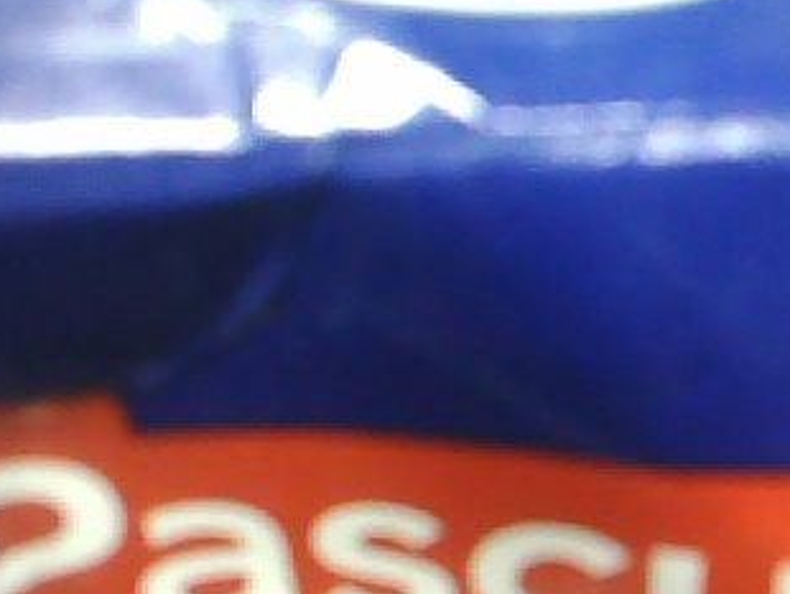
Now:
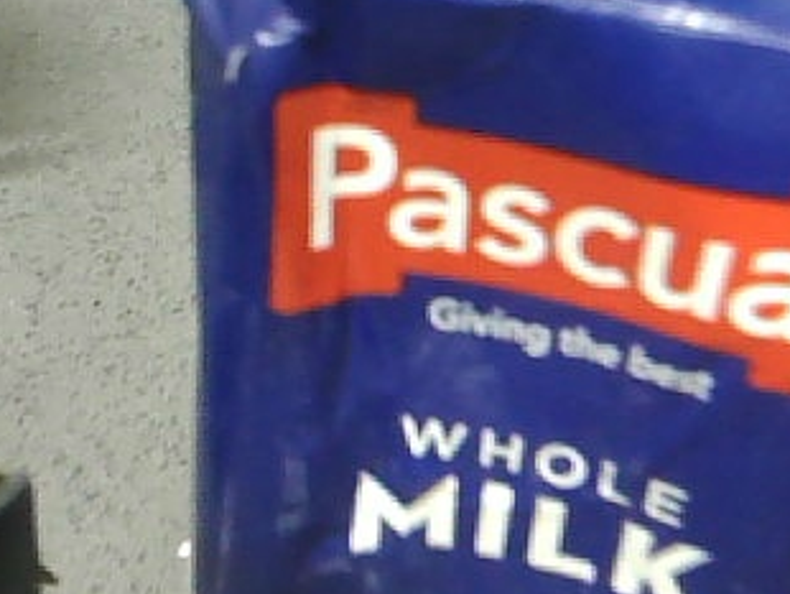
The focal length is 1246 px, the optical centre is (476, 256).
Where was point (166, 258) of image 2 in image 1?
hidden
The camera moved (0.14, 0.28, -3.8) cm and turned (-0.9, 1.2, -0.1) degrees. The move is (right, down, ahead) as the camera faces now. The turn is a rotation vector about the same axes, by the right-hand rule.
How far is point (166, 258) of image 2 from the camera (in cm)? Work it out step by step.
Match in image 1: hidden, so can't triangulate
Depth by eye ≈ 36.9 cm
